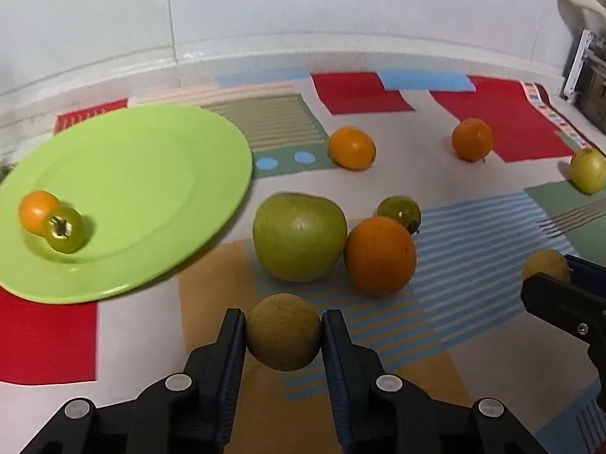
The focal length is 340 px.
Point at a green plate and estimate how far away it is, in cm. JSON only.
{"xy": [155, 179], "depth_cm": 24.3}
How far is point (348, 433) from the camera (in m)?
0.069
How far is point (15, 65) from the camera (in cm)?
26.7
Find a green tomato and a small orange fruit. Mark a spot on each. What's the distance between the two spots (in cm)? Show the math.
Green tomato: pixel (65, 229), depth ≈ 18.1 cm
Small orange fruit: pixel (381, 252), depth ≈ 16.2 cm
Gap across the image ≈ 18.2 cm
Depth gap = 18.1 − 16.2 = 1.9 cm
Total distance = √(gap across the image² + depth gap²) = √(18.2² + 1.9²) = 18.3 cm
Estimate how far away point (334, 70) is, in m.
0.378
